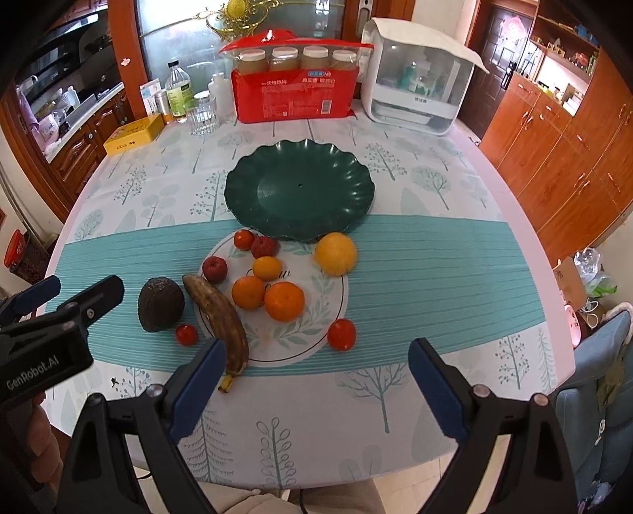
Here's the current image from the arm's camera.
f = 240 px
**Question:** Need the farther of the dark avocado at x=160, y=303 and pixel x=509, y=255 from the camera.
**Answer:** The more distant is pixel x=509, y=255.

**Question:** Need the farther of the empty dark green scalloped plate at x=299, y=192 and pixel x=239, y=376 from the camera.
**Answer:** The more distant is the empty dark green scalloped plate at x=299, y=192.

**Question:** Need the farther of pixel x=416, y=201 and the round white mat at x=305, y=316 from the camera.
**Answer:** The more distant is pixel x=416, y=201.

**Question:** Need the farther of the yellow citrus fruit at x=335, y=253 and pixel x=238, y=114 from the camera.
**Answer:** The more distant is pixel x=238, y=114.

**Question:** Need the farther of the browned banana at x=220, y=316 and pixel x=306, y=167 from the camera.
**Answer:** The more distant is pixel x=306, y=167.

